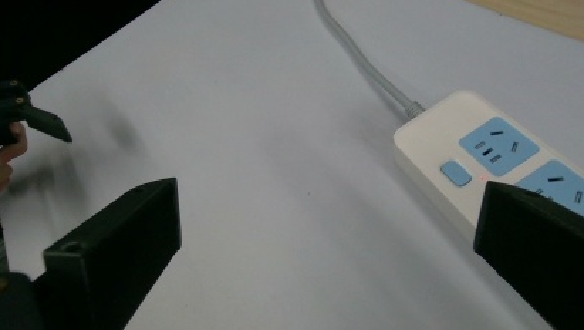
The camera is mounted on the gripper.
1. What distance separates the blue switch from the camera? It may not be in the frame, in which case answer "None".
19.6cm
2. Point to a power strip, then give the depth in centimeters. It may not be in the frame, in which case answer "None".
(485, 161), 19.4cm
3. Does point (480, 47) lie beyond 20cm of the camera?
yes
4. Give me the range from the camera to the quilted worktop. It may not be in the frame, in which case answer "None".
None
